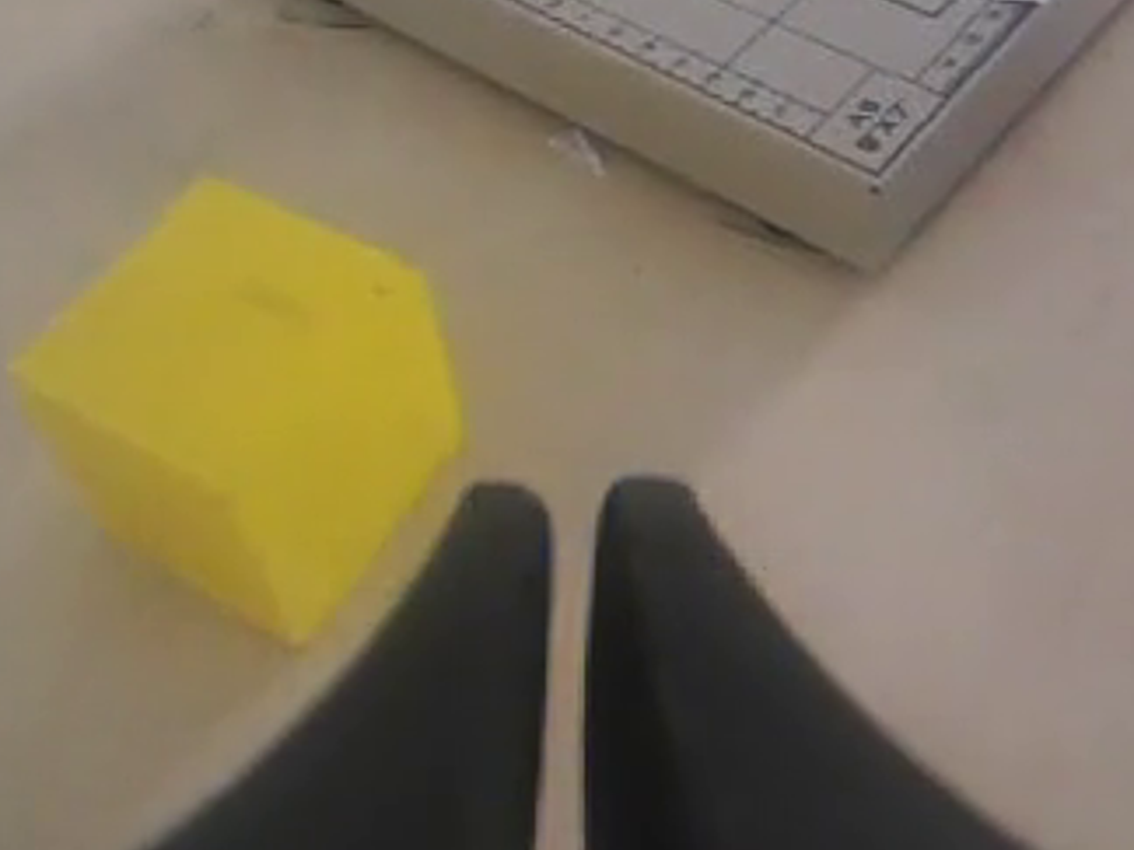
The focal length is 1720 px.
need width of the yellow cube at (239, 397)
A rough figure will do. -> 0.08 metres
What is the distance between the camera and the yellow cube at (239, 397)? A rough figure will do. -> 0.34 metres
